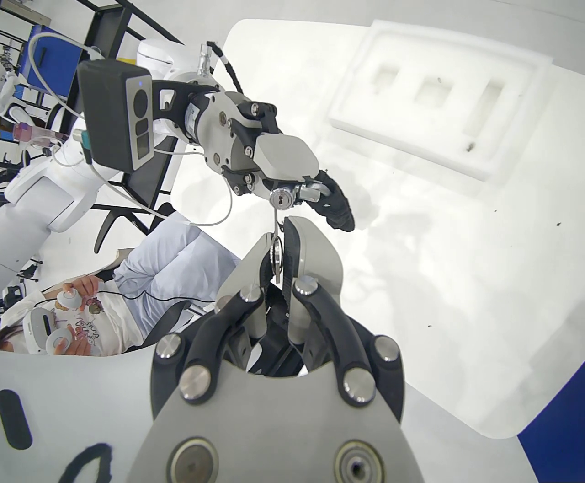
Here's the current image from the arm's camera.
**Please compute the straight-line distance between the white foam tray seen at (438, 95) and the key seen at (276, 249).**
43.7 centimeters

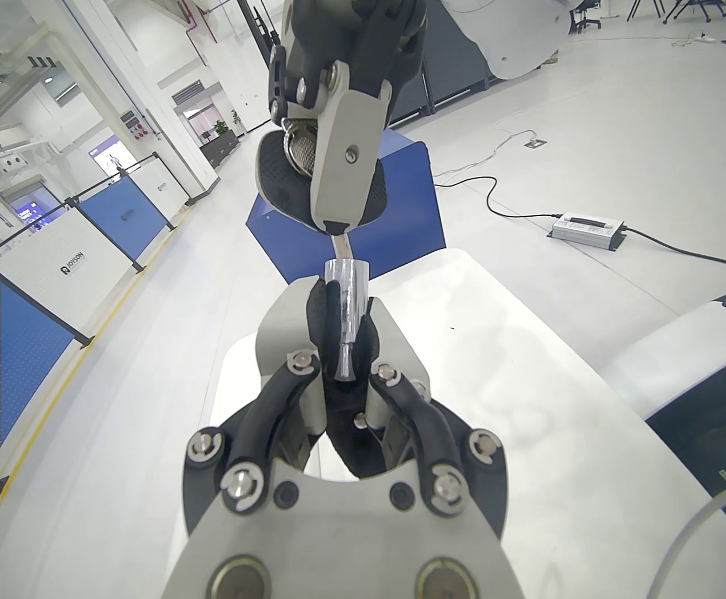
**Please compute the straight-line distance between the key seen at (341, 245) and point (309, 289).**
2.4 centimeters

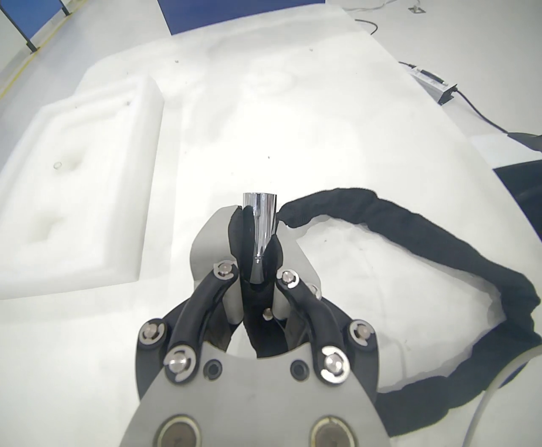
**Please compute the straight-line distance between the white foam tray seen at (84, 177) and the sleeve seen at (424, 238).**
35.4 centimeters

